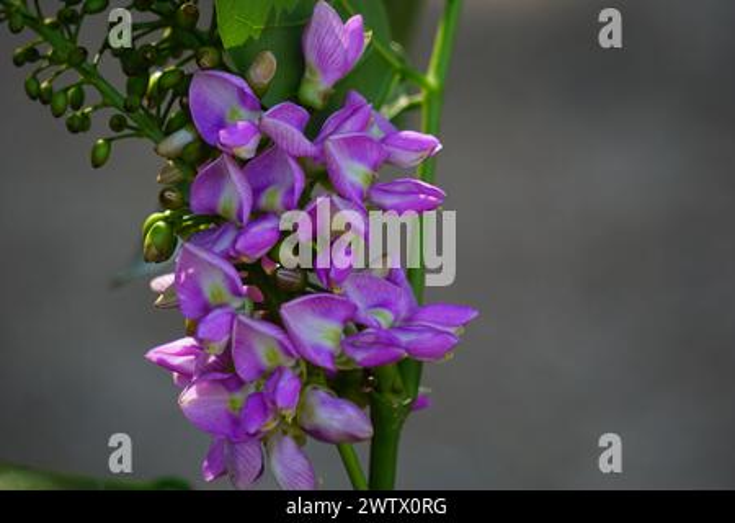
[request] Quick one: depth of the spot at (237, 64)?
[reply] 0.376 m
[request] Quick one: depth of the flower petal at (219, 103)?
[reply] 0.368 m
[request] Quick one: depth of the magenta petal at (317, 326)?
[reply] 0.365 m
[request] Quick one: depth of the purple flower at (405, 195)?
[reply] 0.373 m
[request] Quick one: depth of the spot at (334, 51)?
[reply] 0.378 m
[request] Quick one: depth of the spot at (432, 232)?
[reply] 0.397 m
